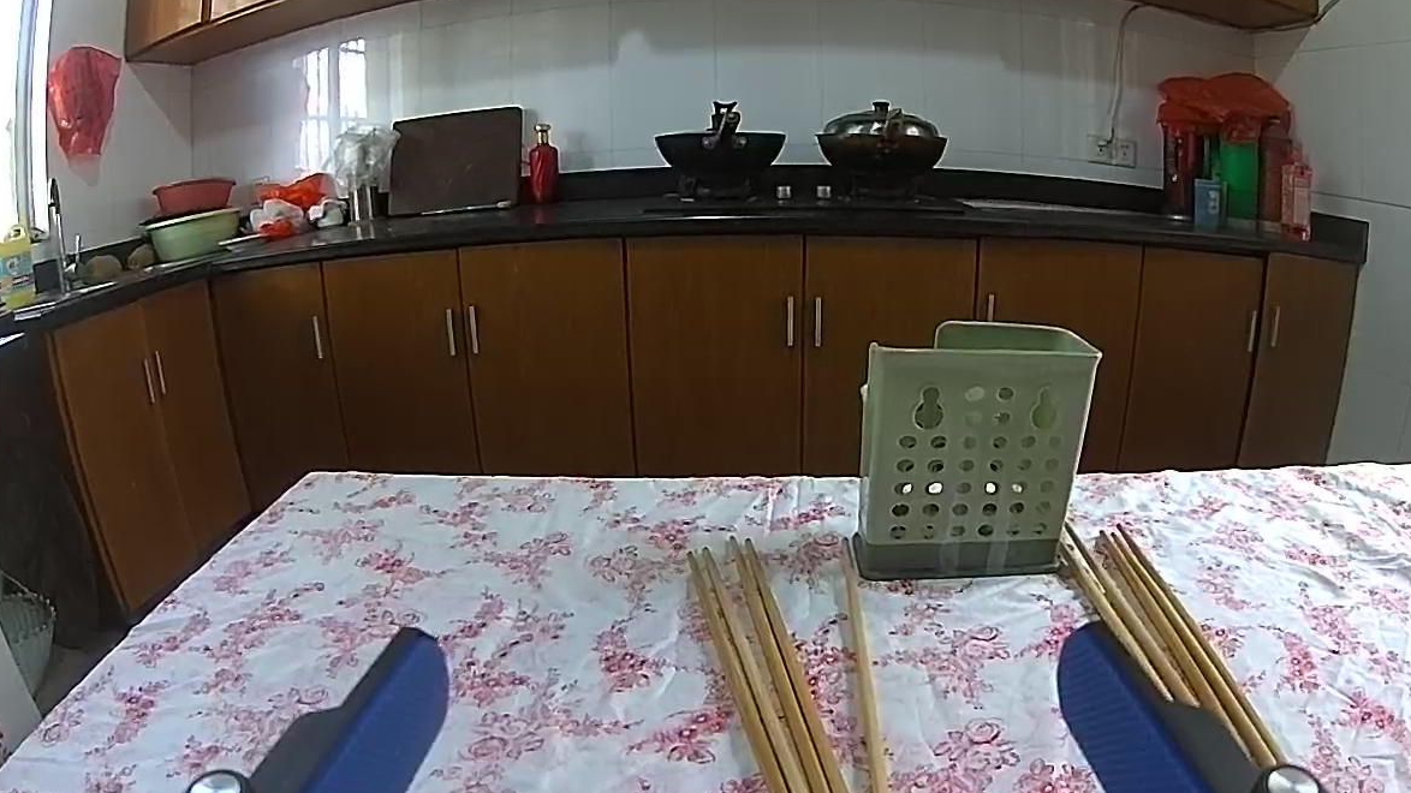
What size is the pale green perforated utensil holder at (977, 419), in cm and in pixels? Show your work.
Physical size ≈ 14.8 cm
Opposite edges: (970, 576), (984, 323)
Size in the image = sqrt((984 - 970)^2 + (576 - 323)^2) = 253 px
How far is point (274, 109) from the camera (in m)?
1.808
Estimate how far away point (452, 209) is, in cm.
183.8
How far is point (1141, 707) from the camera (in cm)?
8.8
